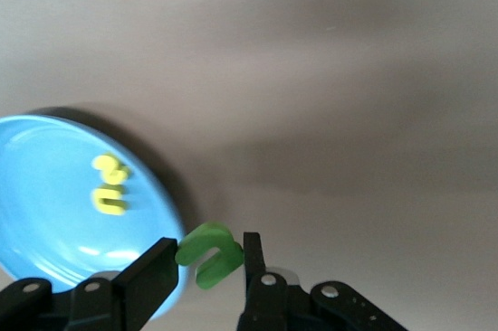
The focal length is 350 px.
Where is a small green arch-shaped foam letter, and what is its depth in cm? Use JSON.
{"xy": [212, 234], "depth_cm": 14.9}
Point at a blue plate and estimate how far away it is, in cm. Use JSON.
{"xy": [37, 210], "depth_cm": 29.3}
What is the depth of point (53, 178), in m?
0.274
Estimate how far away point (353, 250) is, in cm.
23.6
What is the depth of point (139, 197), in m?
0.256
